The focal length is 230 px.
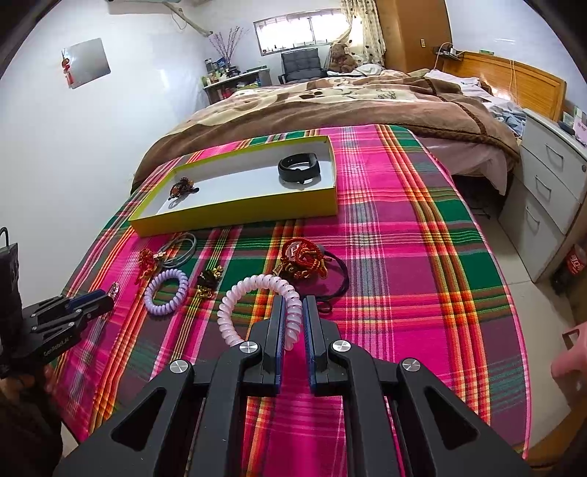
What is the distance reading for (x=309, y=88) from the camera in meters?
1.18

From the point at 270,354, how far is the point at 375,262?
0.13 m

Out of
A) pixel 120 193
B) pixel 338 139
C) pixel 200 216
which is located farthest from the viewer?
pixel 120 193

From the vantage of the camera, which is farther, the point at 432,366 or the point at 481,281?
the point at 481,281

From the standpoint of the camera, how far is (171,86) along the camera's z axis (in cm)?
159.5

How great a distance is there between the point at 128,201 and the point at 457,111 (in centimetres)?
110.2

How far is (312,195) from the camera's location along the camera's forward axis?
20.6 cm

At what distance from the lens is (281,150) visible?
1.057 ft

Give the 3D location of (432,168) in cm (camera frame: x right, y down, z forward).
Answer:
(19.3, -10.7, 25.3)

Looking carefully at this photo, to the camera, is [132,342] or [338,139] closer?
[132,342]

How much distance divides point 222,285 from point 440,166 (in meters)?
0.32

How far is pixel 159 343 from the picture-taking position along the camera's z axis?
15.7 centimetres

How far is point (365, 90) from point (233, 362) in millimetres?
1232

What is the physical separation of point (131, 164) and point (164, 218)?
165.2 centimetres

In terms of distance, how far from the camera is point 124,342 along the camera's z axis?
6.34 inches

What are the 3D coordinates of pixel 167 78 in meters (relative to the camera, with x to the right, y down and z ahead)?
(-1.229, -1.666, 1.516)

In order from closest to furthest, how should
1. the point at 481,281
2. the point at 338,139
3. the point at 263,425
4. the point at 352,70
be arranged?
the point at 263,425
the point at 481,281
the point at 338,139
the point at 352,70

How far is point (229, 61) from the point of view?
2.12m

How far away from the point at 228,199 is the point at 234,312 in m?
0.17

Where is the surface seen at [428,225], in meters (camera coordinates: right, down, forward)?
(0.131, -0.020, 0.187)

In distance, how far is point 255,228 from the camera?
234 mm

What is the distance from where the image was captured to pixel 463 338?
0.370 ft

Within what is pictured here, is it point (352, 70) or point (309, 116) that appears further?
point (352, 70)
